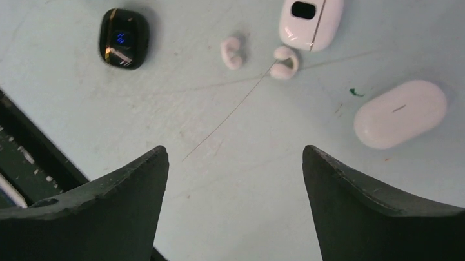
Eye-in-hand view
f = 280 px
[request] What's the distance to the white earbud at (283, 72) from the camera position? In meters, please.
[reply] 0.229 m
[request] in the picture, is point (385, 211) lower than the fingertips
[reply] yes
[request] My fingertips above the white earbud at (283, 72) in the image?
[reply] no
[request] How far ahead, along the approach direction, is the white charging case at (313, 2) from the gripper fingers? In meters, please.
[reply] 0.116 m
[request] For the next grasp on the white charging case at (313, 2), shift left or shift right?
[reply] right
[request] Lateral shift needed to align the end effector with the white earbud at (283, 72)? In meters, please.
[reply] 0.040 m right
